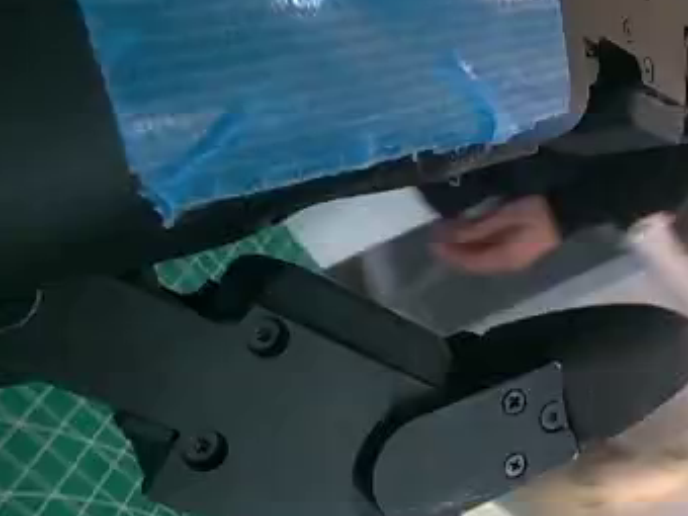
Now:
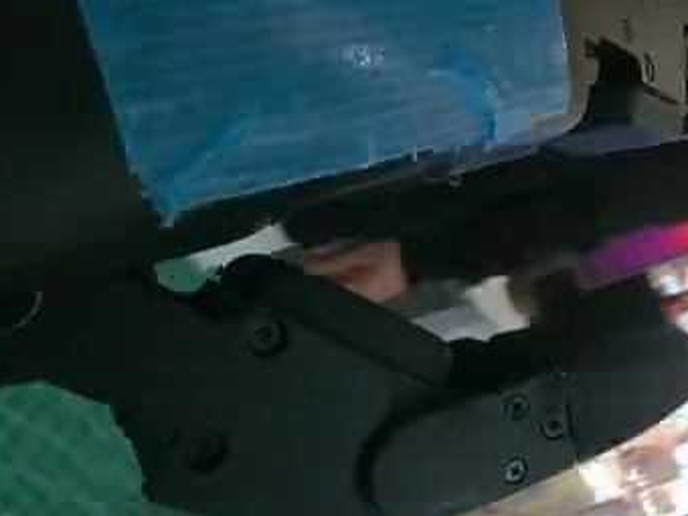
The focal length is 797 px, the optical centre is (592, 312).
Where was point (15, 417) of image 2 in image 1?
[87, 447]
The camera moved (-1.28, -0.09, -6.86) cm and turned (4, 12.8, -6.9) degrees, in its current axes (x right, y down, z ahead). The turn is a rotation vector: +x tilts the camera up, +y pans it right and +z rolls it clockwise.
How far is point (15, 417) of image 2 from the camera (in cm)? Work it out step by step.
In image 1: (87, 447)
Lens distortion: too large to triangulate
Depth by eye ≈ 26.6 cm
